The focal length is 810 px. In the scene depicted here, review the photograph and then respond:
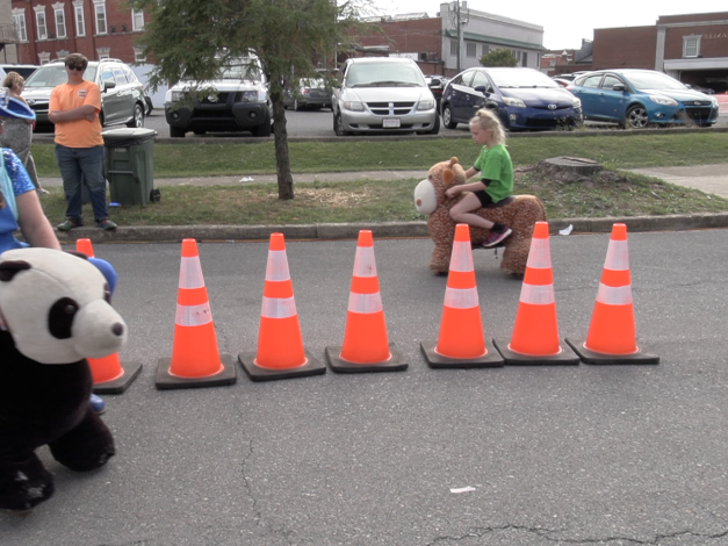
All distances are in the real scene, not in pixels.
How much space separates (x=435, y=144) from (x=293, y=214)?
5.78 m

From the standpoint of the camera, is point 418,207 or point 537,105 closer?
point 418,207

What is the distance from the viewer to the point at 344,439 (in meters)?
3.87

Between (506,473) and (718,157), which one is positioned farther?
(718,157)

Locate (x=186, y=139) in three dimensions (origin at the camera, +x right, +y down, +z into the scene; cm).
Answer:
(-331, -248, 1490)

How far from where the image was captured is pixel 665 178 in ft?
41.6

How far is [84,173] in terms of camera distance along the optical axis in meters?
8.83

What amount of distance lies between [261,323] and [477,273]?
3159 millimetres

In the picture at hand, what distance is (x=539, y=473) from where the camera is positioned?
3542 millimetres

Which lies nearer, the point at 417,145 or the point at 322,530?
the point at 322,530

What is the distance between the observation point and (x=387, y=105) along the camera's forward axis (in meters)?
15.4

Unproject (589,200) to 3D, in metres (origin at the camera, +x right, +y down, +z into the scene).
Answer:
(2.84, -0.92, 10.40)

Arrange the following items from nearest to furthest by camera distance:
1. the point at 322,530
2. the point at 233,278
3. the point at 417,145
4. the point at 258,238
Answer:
the point at 322,530 < the point at 233,278 < the point at 258,238 < the point at 417,145

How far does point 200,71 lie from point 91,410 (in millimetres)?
6679

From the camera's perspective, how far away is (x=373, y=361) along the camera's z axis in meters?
4.83

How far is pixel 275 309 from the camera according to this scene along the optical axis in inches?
185

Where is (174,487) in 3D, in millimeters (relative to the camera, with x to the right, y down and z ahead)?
(-797, 903, 3354)

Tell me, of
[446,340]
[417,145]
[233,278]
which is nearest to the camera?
[446,340]

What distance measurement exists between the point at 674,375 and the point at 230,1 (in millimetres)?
6697

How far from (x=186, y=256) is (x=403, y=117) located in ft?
37.5

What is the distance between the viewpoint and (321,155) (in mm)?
14267

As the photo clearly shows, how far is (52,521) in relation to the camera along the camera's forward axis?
307 centimetres

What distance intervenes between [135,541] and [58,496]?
522 mm
